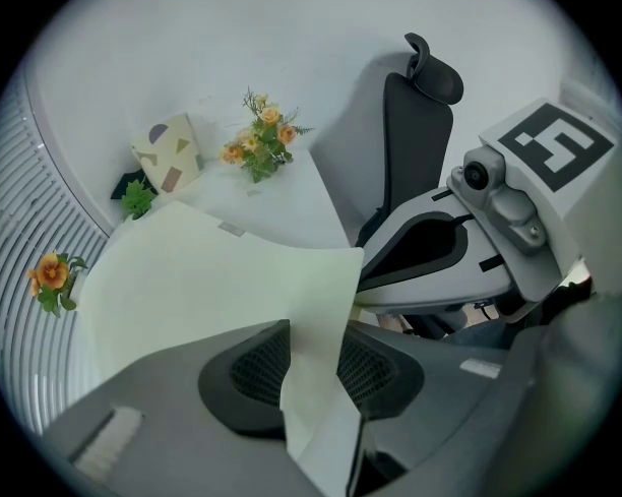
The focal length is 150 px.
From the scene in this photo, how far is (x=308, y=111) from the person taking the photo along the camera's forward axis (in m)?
0.385

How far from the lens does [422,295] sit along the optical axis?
69 millimetres

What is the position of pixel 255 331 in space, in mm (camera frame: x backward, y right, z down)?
(-87, -35, 53)

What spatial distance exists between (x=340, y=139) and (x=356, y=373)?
613 mm

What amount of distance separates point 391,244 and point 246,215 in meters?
0.245

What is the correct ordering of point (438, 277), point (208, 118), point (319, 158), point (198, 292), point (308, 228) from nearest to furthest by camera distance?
1. point (438, 277)
2. point (198, 292)
3. point (308, 228)
4. point (208, 118)
5. point (319, 158)

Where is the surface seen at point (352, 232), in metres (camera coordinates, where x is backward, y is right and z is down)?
(-0.808, 0.222, -0.088)

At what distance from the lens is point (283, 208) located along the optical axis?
272 millimetres

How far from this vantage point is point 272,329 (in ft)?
0.311

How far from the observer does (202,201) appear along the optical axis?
0.971 feet

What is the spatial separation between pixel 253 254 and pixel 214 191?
27.4cm

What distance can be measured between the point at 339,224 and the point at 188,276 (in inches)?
8.88

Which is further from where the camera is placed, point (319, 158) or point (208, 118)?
point (319, 158)

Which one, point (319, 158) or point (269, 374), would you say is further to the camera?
point (319, 158)

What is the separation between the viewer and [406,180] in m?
0.377

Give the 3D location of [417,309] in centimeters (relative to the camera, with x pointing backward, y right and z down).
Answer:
(-7.3, 6.0, 3.5)

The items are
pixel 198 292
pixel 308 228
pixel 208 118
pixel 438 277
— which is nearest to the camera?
pixel 438 277

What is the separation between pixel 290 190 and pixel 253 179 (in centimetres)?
9.8

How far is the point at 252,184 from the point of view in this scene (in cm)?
32.7

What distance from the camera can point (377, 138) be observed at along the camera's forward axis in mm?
475

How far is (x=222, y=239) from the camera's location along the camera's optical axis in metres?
0.158

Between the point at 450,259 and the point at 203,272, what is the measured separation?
0.208m

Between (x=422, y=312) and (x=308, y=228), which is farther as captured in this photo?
(x=308, y=228)
